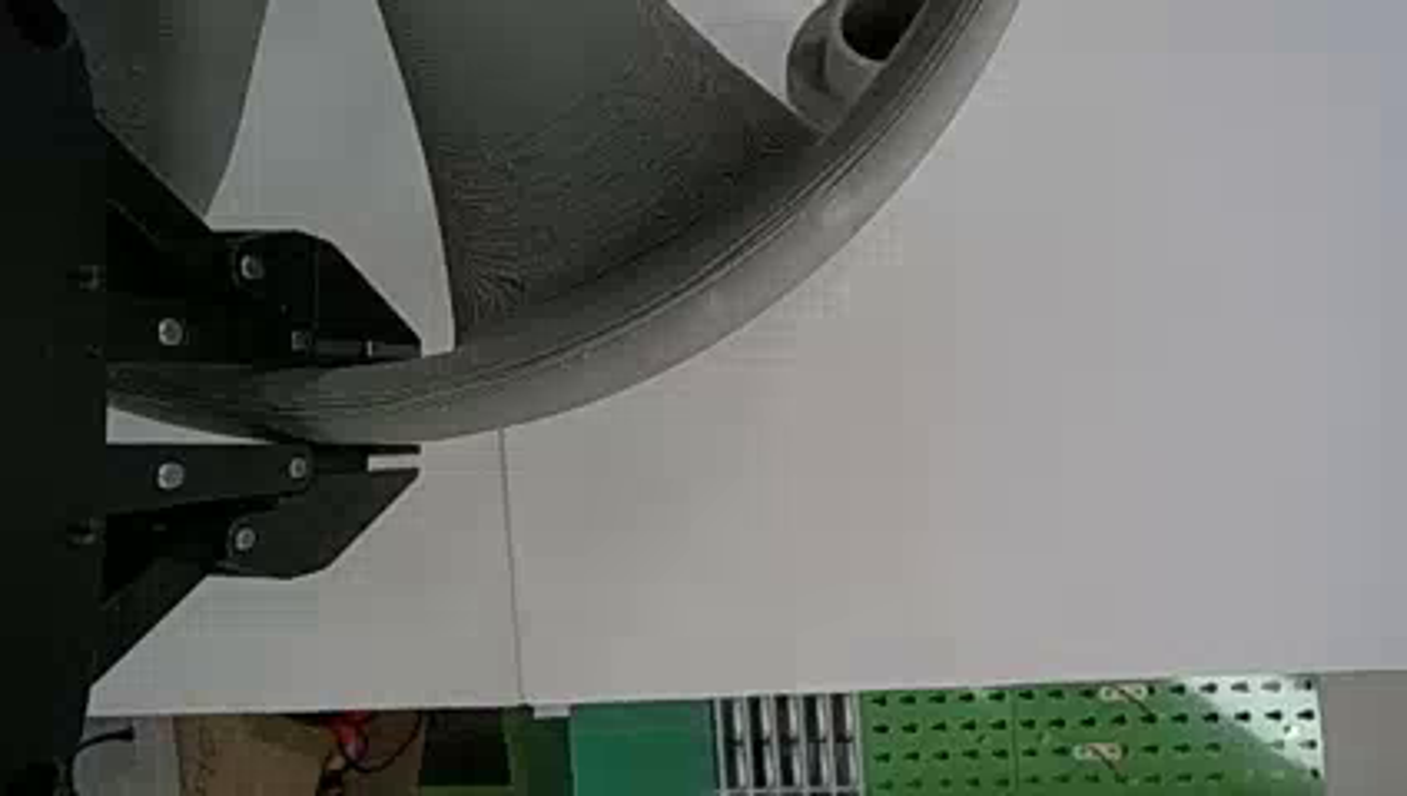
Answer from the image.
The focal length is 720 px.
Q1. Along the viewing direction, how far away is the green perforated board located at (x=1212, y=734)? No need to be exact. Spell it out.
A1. one hundred seventeen centimetres

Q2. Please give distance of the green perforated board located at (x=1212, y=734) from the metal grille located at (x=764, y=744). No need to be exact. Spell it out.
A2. seventy-six centimetres

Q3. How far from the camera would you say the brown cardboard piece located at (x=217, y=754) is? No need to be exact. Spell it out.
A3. seventy-five centimetres

